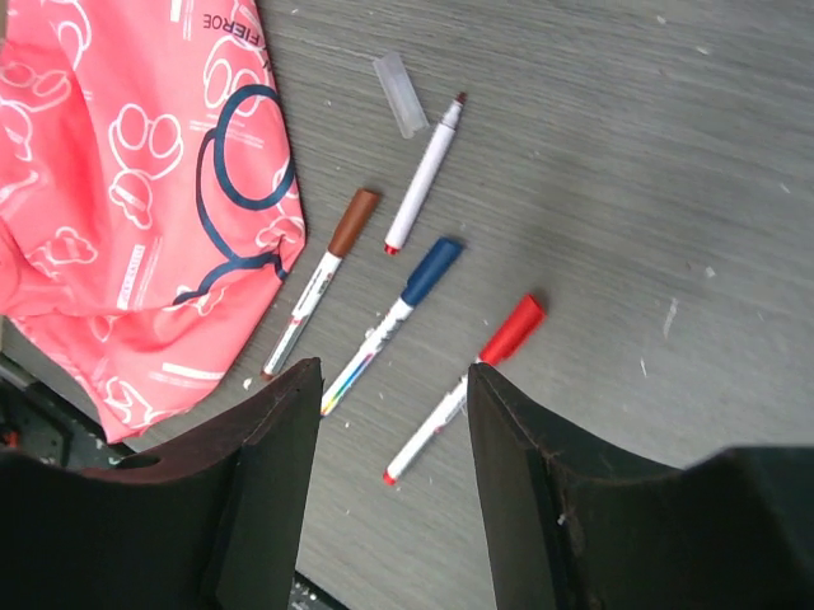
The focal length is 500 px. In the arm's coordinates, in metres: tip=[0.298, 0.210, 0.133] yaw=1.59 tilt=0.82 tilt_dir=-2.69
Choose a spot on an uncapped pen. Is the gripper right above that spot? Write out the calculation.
Uncapped pen: pixel (425, 170)
Spot straight below the gripper: (491, 314)
Offset right in the image ≈ -0.033 m
Offset up in the image ≈ 0.073 m
Image right, in the arm's axes = (cos(yaw), sin(yaw)) = (cos(1.59), sin(1.59)) = (-0.019, 1.000)
Image up, in the arm's axes = (-sin(yaw), cos(yaw)) = (-1.000, -0.019)
Move = offset right · image right + offset up · image up = -0.033 · (-0.019, 1.000) + 0.073 · (-1.000, -0.019) = (-0.072, -0.034) m
Target = tip + move = (0.298, 0.210) + (-0.072, -0.034) = (0.226, 0.176) m
Distance to move = √((-0.072)² + (-0.034)²) = 0.080 m
Lined up (within 0.02 m)? 0.080 ≥ 0.02, so no
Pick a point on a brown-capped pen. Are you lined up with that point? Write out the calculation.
Brown-capped pen: pixel (312, 292)
Spot straight below the gripper: (491, 314)
Offset right in the image ≈ -0.103 m
Offset up in the image ≈ 0.007 m
Image right, in the arm's axes = (cos(yaw), sin(yaw)) = (cos(1.59), sin(1.59)) = (-0.019, 1.000)
Image up, in the arm's axes = (-sin(yaw), cos(yaw)) = (-1.000, -0.019)
Move = offset right · image right + offset up · image up = -0.103 · (-0.019, 1.000) + 0.007 · (-1.000, -0.019) = (-0.005, -0.103) m
Target = tip + move = (0.298, 0.210) + (-0.005, -0.103) = (0.293, 0.107) m
Distance to move = √((-0.005)² + (-0.103)²) = 0.103 m
Lined up (within 0.02 m)? 0.103 ≥ 0.02, so no
